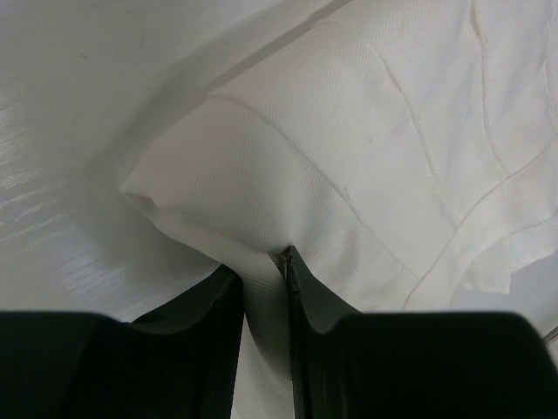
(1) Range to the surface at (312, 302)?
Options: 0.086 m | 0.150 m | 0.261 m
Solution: 0.086 m
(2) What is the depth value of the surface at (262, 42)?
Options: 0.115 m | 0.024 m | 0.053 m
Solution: 0.115 m
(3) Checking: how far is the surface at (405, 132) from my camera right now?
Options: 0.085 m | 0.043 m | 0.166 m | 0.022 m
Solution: 0.166 m
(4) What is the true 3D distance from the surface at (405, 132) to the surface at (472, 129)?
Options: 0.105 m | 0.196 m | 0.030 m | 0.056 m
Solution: 0.056 m
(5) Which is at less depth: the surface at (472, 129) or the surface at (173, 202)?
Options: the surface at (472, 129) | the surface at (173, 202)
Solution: the surface at (173, 202)
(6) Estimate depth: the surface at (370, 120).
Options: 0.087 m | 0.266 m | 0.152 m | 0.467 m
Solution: 0.152 m
